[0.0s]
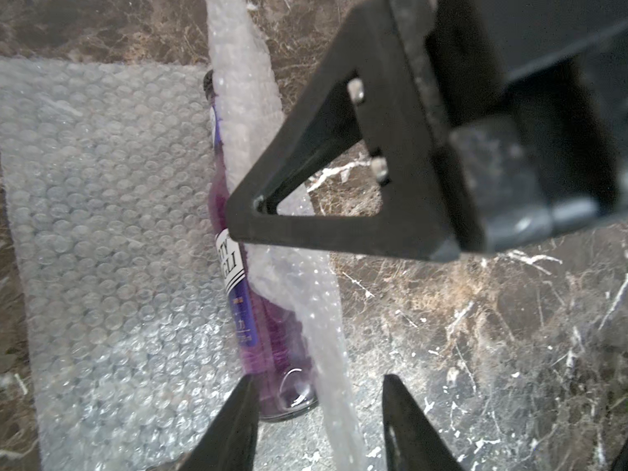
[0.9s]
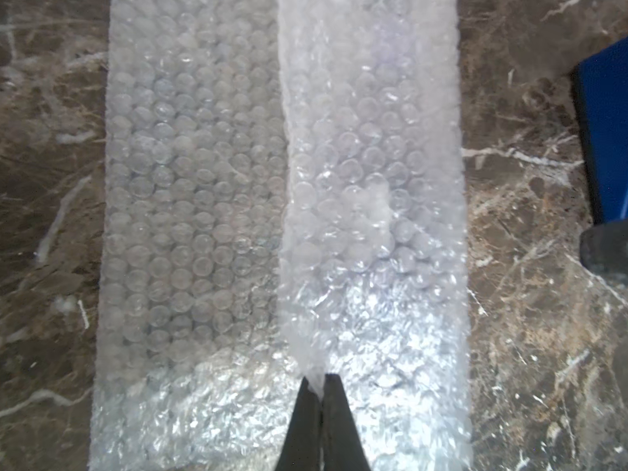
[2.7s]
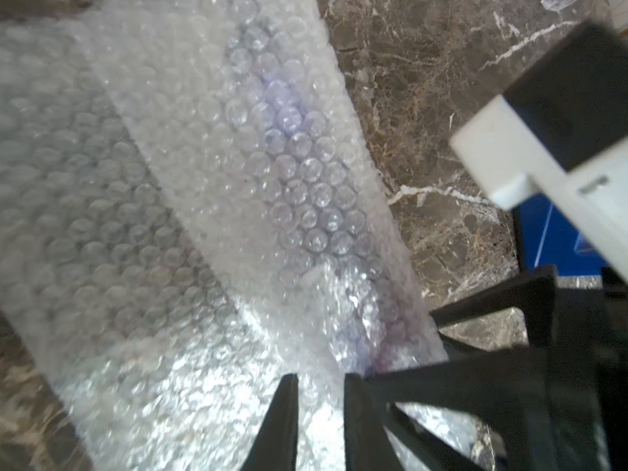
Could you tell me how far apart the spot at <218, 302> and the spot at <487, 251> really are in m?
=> around 0.230 m
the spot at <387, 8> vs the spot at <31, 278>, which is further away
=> the spot at <387, 8>
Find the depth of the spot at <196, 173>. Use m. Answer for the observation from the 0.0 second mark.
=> around 0.212 m
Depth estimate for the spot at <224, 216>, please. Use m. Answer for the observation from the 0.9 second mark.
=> around 0.147 m
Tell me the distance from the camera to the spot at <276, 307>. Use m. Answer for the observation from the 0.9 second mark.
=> around 0.151 m
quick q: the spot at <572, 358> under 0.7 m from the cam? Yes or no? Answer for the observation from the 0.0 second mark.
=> yes
